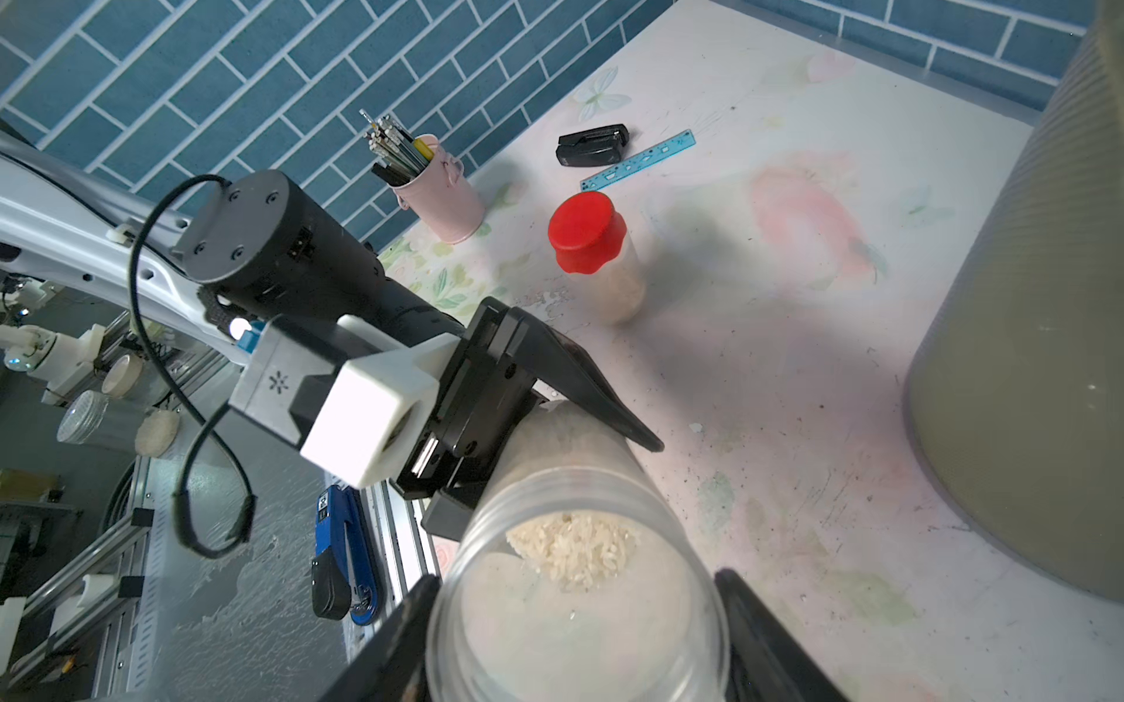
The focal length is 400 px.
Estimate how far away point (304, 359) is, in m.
0.106
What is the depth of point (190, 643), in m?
0.529
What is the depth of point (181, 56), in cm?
50.0
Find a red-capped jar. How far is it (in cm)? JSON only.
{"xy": [587, 230], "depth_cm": 35.3}
